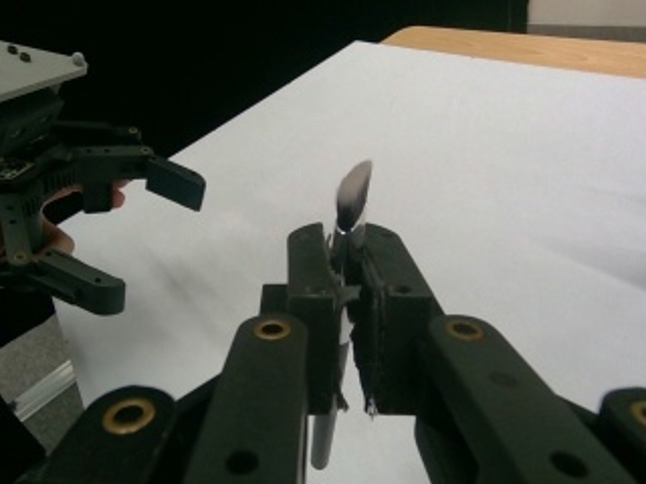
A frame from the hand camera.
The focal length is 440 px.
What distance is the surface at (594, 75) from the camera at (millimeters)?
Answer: 404mm
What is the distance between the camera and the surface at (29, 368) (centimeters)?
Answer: 115.2cm
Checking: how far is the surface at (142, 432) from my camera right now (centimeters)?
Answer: 5.2cm
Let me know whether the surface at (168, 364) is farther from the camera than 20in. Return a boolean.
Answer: false
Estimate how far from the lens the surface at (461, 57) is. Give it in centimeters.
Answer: 50.3cm
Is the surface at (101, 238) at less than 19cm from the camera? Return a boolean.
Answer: false
